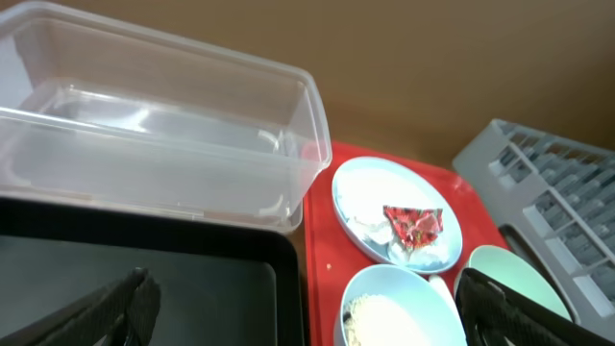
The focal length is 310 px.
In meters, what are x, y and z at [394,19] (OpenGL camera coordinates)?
(0.149, 0.268, -0.539)

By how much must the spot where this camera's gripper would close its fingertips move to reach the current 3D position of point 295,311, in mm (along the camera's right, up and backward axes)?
(-10, -80, -161)

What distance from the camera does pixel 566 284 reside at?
37.5cm

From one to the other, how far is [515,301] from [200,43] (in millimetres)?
400

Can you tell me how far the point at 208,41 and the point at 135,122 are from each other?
0.227 meters

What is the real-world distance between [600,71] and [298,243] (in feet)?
2.497

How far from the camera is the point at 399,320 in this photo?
29.8 centimetres

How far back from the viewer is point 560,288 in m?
0.378

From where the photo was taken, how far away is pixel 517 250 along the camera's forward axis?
0.434 meters

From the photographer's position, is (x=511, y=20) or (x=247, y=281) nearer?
(x=247, y=281)

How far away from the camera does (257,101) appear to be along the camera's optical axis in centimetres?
42.9

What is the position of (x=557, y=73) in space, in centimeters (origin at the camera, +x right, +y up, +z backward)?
(52.2, 21.0, -64.5)

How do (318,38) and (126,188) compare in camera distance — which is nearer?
(126,188)

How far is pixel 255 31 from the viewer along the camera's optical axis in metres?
0.529

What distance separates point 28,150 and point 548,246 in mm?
568

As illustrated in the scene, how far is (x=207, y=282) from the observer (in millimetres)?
275

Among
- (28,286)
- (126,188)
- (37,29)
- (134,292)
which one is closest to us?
(134,292)

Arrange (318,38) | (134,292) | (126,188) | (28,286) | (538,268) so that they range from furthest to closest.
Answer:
(318,38) → (538,268) → (126,188) → (28,286) → (134,292)

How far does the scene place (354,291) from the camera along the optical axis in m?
0.293

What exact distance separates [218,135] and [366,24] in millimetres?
328

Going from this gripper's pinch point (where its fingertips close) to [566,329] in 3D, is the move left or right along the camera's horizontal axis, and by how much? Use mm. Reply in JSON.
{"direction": "right", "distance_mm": 51}

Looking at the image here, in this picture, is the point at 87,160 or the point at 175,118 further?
the point at 175,118

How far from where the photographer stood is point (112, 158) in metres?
0.258

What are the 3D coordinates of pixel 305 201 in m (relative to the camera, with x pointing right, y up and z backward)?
(-0.004, -0.033, -0.378)

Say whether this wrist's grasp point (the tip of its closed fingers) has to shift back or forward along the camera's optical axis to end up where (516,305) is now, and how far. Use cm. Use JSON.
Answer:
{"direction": "back", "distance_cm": 2.6}

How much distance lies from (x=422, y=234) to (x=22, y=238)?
0.378m

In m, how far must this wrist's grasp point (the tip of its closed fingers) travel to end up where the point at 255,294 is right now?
0.207
